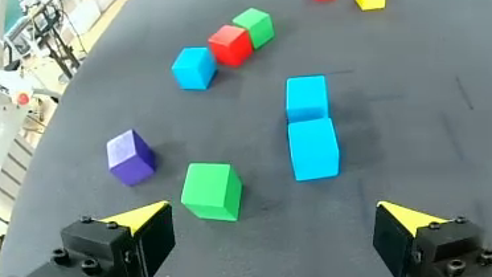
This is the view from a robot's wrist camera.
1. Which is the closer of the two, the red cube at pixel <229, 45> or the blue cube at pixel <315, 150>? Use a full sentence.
Measured from the camera, the closer of the red cube at pixel <229, 45> and the blue cube at pixel <315, 150> is the blue cube.
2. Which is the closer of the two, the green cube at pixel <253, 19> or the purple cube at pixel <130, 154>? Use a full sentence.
Measured from the camera, the closer of the green cube at pixel <253, 19> and the purple cube at pixel <130, 154> is the purple cube.
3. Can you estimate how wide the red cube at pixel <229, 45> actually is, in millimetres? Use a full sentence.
The red cube at pixel <229, 45> is approximately 43 millimetres in width.
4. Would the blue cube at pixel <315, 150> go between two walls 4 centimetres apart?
yes
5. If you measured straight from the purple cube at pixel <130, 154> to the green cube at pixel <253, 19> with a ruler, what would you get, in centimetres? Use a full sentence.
distance from the purple cube at pixel <130, 154> to the green cube at pixel <253, 19> is roughly 18.4 centimetres
